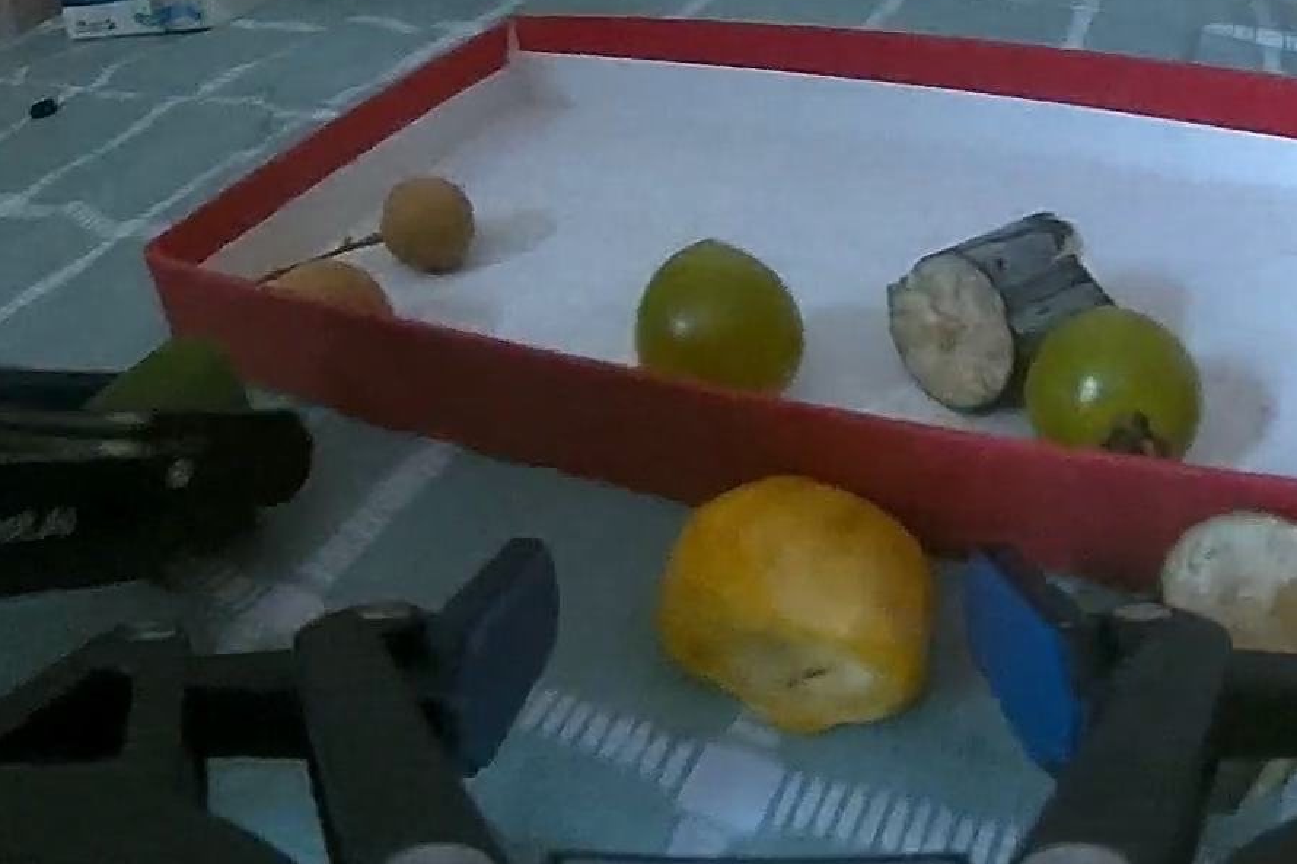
Query: To shrink the gap between the yellow fruit chunk seen at [793, 592] and the green fruit seen at [1109, 381], which way in the picture should the yellow fruit chunk seen at [793, 592] be slid, right or left?
Result: Right.
Query: If the robot collected items in top-down order as shown in the photo, which of the yellow fruit chunk seen at [793, 592] or the green fruit seen at [1109, 381] would be collected earlier?
Result: The green fruit.
Query: If the photo were read like a map with north at the top, which of the yellow fruit chunk seen at [793, 592] or the green fruit seen at [1109, 381] would be further north?
Result: The green fruit.
Query: If the green fruit seen at [1109, 381] were shoved to the right across the picture, would it head toward the edge or the middle?
Result: The edge.
